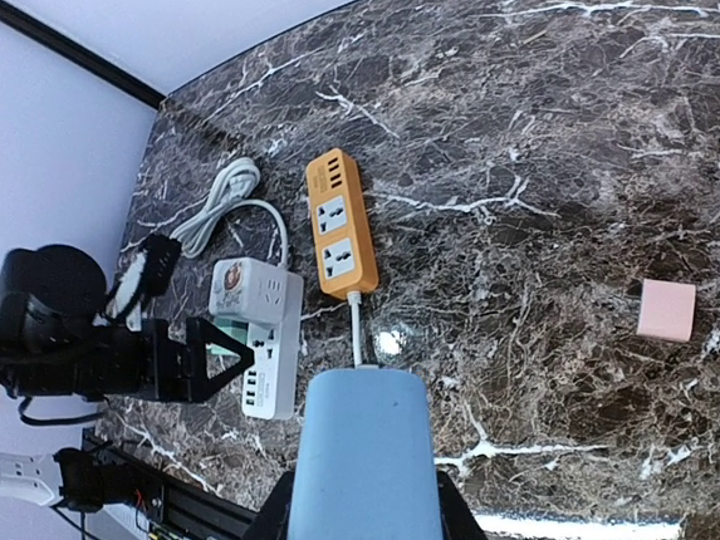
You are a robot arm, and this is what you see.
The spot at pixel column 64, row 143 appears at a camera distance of 68.9 cm.
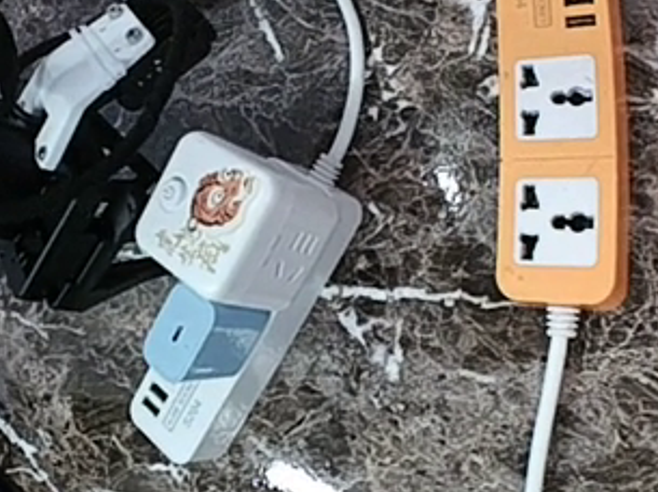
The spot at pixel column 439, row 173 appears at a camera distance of 34.2 cm.
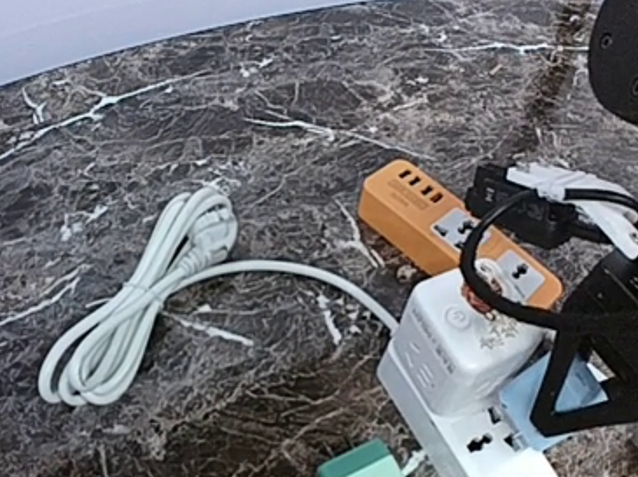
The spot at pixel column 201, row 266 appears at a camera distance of 38.4 cm.
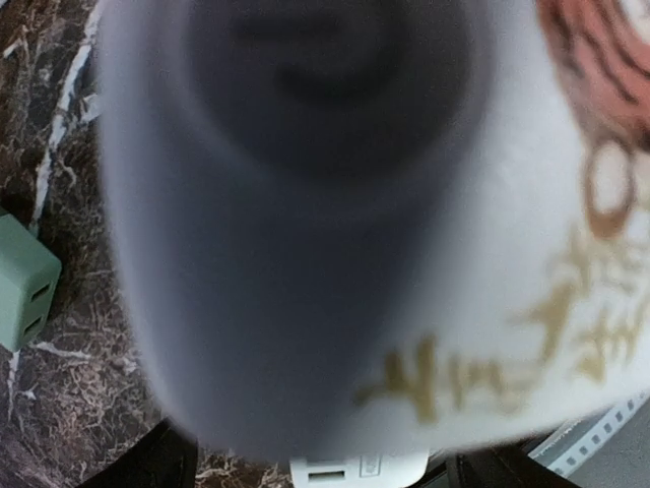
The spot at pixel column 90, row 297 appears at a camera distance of 11.3 cm.
